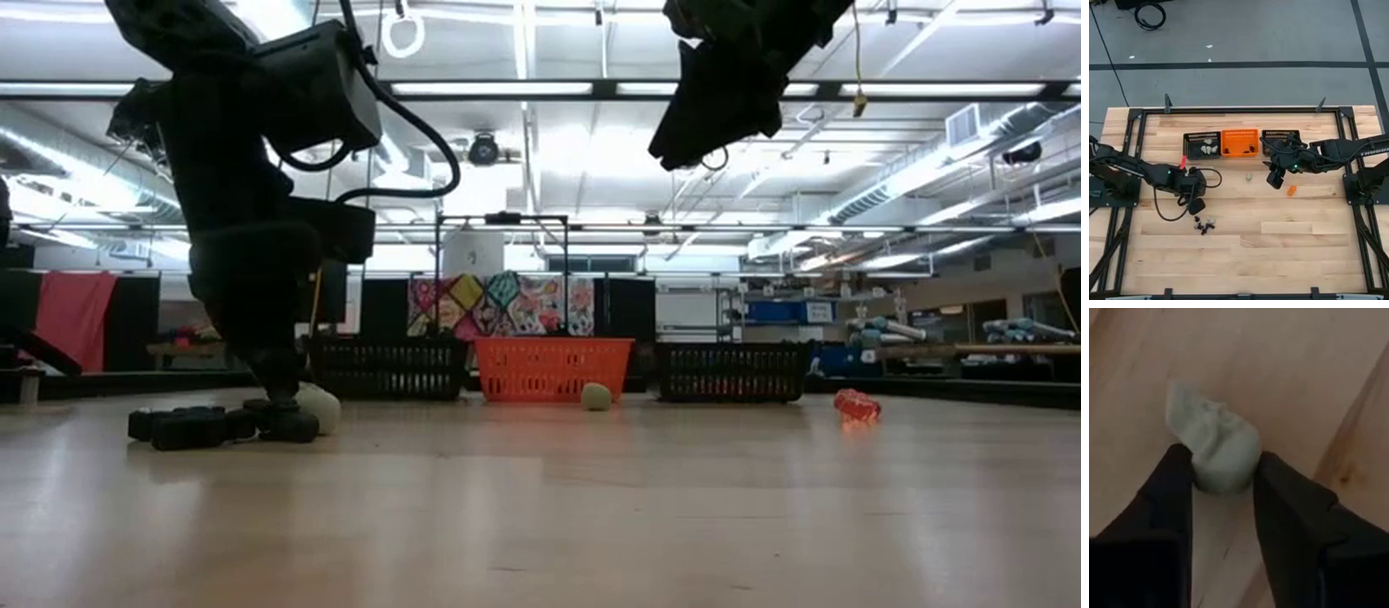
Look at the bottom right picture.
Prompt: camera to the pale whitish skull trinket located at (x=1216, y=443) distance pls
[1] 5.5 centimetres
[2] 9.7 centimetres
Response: [2]

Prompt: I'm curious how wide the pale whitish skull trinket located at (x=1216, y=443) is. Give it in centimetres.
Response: 1.7 centimetres

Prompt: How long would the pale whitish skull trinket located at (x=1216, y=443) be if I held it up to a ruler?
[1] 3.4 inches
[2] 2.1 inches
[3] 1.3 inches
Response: [3]

